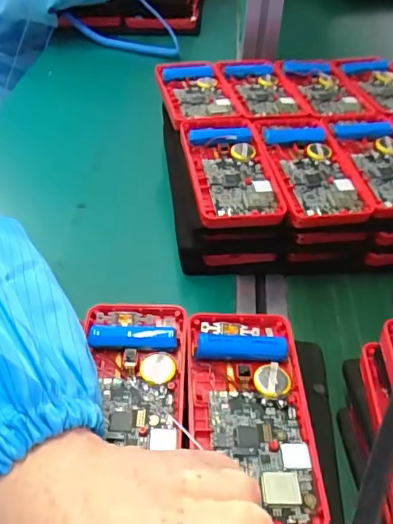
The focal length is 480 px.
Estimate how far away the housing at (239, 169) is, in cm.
37.5
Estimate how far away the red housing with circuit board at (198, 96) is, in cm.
45.0
